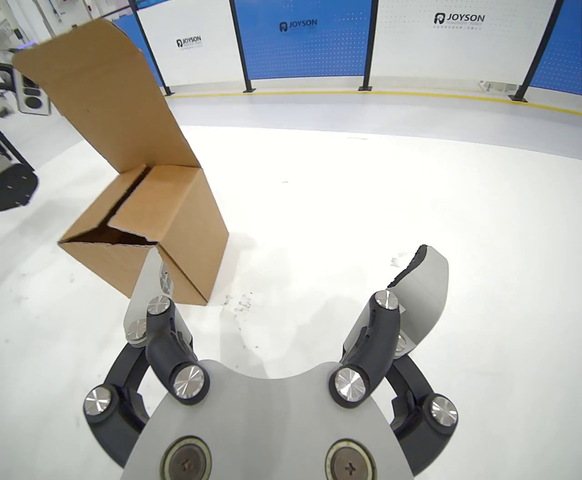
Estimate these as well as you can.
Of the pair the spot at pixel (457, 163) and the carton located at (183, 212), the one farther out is the spot at pixel (457, 163).
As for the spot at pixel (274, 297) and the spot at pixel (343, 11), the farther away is the spot at pixel (343, 11).
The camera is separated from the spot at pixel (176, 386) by 2.2 inches.
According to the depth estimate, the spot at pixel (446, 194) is 9.1 inches from the camera.
